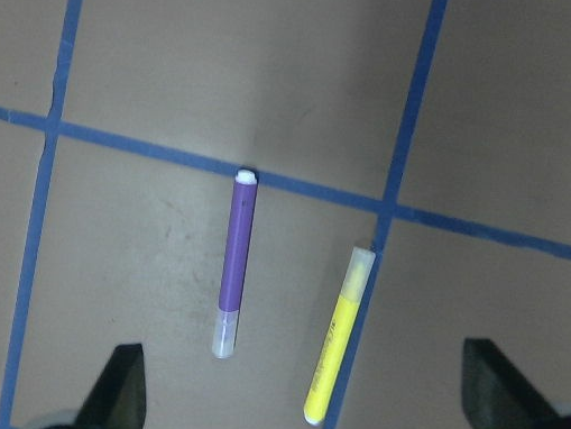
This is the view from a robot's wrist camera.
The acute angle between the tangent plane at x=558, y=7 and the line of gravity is 90 deg.
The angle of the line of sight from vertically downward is 14 deg.
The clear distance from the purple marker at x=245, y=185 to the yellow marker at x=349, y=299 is 6.0 centimeters.
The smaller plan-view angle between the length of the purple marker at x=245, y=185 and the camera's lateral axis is 81 deg.
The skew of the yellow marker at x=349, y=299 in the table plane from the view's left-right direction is 74 deg.
